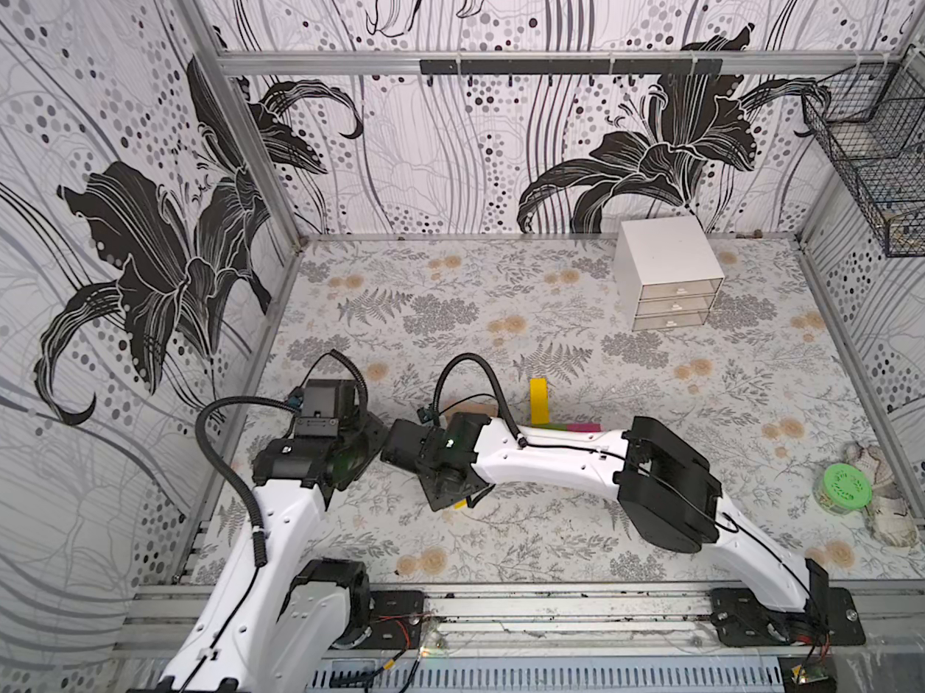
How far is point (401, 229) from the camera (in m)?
1.265
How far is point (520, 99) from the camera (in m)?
1.023
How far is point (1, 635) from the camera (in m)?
0.589
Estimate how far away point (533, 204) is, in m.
1.211
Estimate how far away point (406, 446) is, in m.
0.681
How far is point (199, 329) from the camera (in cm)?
92.2
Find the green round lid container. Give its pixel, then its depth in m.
(839, 488), 0.821 m
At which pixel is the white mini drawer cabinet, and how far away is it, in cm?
(669, 276), 98.8 cm
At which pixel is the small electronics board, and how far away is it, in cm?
(810, 683), 72.3 cm
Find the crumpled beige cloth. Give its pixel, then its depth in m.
(890, 516), 0.808 m
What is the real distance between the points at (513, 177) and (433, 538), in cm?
71.3
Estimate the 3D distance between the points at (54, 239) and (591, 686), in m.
0.870
